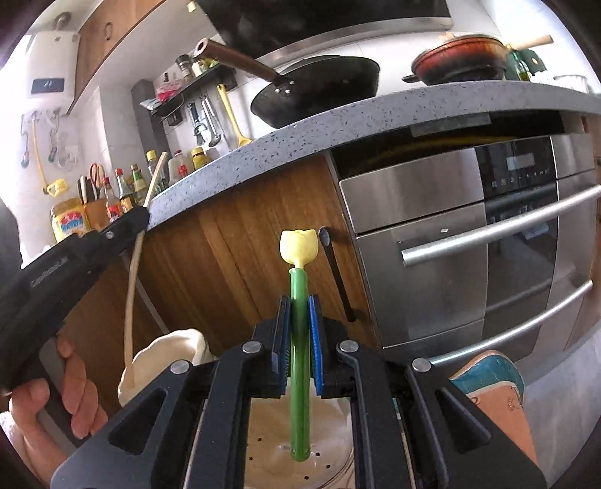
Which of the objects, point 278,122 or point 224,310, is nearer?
point 224,310

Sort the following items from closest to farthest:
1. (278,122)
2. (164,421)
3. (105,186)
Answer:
(164,421), (278,122), (105,186)

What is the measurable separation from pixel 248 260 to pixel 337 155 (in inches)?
8.00

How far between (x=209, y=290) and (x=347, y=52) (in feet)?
2.992

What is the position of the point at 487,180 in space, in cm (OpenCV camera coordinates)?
(26.3, -9.1, 23.0)

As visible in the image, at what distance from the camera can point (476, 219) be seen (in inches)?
9.96

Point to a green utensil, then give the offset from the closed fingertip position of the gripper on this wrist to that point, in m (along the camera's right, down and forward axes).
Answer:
(299, 395), offset (0.000, 0.030, -0.041)

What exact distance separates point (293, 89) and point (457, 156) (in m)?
0.342

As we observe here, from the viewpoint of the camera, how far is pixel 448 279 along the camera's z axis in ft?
0.962

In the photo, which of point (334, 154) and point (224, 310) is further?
point (224, 310)

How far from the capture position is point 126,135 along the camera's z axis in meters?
0.741

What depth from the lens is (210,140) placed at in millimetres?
820

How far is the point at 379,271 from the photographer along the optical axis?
0.313 metres

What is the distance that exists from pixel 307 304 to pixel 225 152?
892 mm

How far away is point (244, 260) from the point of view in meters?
0.355

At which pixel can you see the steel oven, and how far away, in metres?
[470,245], 0.229 metres

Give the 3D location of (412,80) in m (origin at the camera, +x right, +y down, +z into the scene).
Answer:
(0.355, -0.513, 0.510)

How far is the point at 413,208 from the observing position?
27.2 centimetres

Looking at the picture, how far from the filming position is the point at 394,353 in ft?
1.187

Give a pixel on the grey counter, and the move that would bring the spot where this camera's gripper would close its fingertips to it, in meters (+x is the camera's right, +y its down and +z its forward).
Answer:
(338, 113), offset (0.045, -0.186, 0.097)
